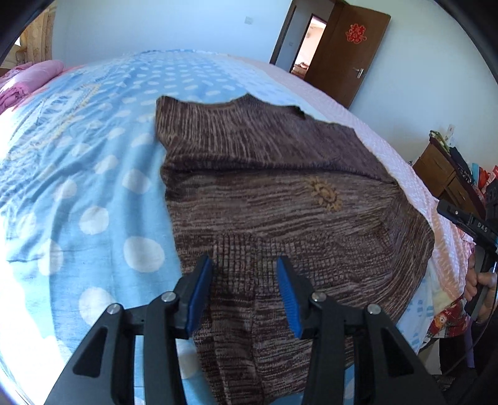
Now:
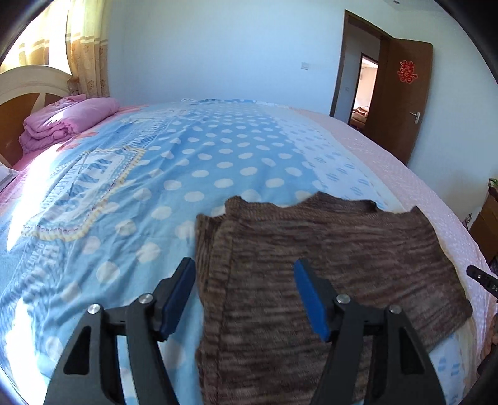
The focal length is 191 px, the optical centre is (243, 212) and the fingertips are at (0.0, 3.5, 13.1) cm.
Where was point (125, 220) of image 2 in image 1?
[93, 121]
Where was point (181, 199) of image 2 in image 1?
[138, 105]
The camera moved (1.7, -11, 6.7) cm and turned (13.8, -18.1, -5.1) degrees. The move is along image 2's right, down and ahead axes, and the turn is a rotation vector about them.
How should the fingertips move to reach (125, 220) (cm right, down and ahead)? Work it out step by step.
Match in image 1: (93, 121)
Lens distortion: too large to triangulate
Depth by eye ~ 22.9 cm
Right of the camera ~ -16.4 cm
Down from the camera ~ 1.1 cm
From the fingertips = (right, down, depth) - fingertips = (-16.4, 1.1, 22.9) - (0.0, 3.5, 13.1) = (-16.4, -2.4, 9.8) cm
Would closing now pinch that exact spot? no
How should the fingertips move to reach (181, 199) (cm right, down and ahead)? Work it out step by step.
Match in image 1: (138, 105)
Lens distortion: too large to triangulate
Depth by eye ~ 28.0 cm
Right of the camera ~ -9.5 cm
Down from the camera ~ -1.9 cm
From the fingertips = (right, down, depth) - fingertips = (-9.5, -1.9, 28.0) - (0.0, 3.5, 13.1) = (-9.5, -5.4, 14.9) cm
Would closing now pinch that exact spot? no
